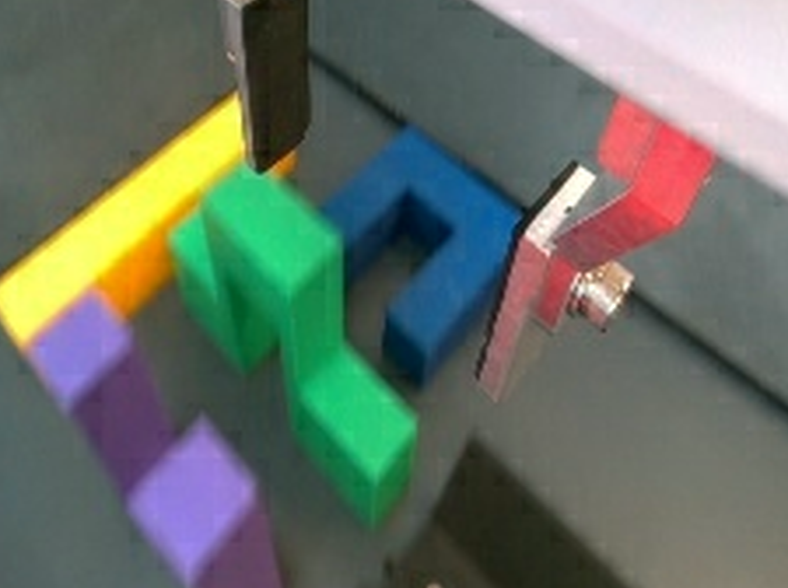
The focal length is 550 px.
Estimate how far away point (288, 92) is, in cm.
14.4
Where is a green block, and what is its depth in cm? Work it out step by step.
Position in the image: (348, 421)
Edge pixels: (323, 471), (397, 396)
Apparent size = √((397 - 323)² + (471 - 396)²) = 105 px
Physical size ≈ 5.1 cm
Distance = focal length × physical size / apparent size = 550 × 5.1 / 105 = 26.7 cm
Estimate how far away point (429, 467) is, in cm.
29.4
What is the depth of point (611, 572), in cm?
23.2
